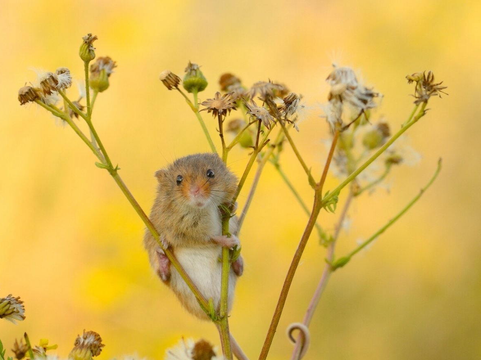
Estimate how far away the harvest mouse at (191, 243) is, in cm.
187.0
